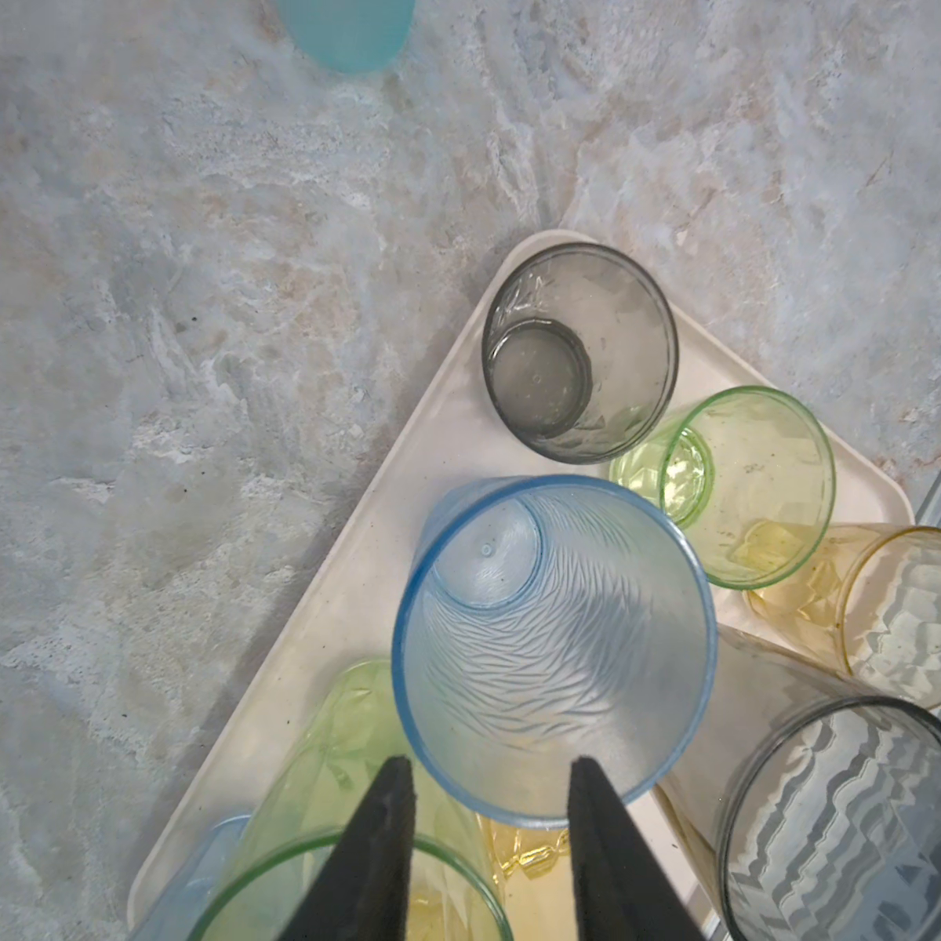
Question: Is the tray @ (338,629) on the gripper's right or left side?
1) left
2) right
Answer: 1

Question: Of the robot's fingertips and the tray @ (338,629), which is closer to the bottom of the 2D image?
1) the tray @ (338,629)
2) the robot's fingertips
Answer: 2

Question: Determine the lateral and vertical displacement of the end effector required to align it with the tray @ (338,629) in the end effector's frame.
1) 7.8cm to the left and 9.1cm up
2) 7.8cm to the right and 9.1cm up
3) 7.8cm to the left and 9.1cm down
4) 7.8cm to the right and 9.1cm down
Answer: 3

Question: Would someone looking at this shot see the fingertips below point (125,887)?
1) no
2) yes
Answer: 1

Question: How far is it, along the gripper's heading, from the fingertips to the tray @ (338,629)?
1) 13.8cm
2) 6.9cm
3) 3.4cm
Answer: 1

